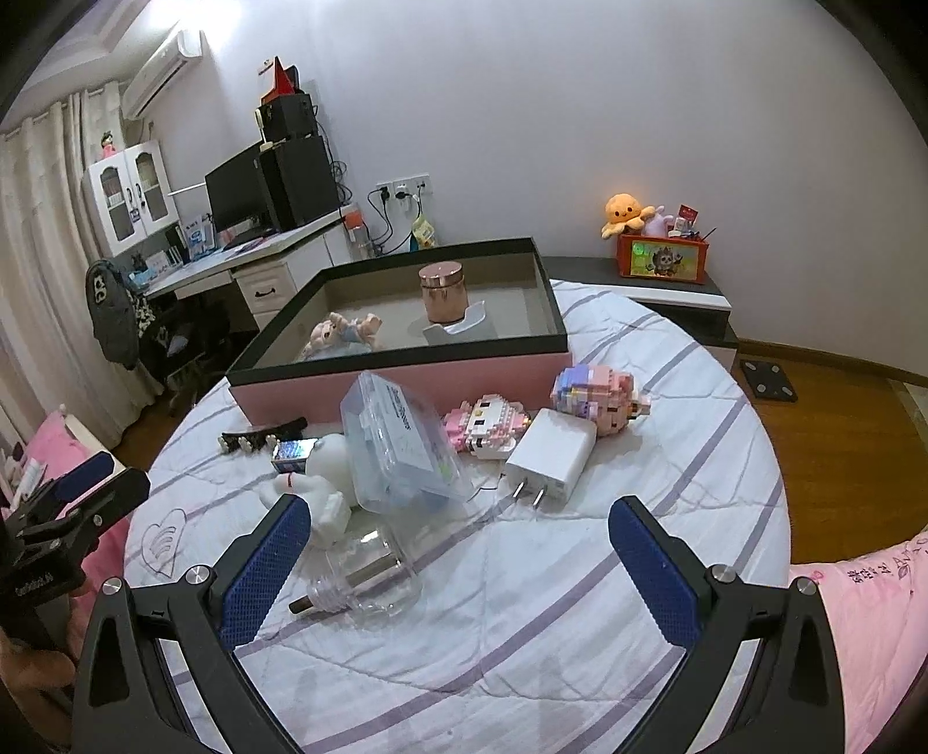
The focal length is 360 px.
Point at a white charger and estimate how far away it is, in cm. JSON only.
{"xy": [551, 456], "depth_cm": 19.5}
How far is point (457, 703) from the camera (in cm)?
11.5
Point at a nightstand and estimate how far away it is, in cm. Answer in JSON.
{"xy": [667, 290], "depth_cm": 100.6}
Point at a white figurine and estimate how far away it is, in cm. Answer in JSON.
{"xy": [321, 485], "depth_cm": 18.4}
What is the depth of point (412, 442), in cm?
18.6
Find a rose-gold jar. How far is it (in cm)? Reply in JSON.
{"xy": [444, 293], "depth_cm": 35.1}
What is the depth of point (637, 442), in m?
0.211
